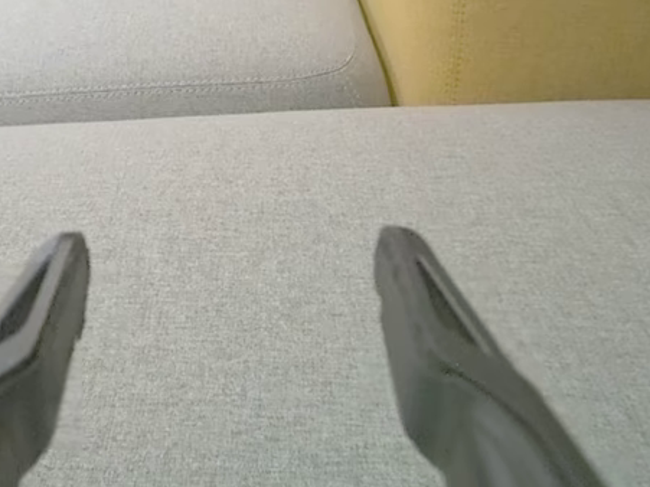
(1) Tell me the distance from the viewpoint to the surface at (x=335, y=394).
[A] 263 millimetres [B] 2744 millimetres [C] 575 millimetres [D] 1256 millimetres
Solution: A
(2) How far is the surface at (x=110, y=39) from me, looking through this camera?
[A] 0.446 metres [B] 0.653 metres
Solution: B
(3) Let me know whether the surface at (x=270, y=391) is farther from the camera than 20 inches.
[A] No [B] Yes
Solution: A
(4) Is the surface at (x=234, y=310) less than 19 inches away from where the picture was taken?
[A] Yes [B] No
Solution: A
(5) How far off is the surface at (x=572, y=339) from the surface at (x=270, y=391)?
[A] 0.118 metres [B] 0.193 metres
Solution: A
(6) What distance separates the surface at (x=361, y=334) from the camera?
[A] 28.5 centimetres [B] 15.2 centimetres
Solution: A
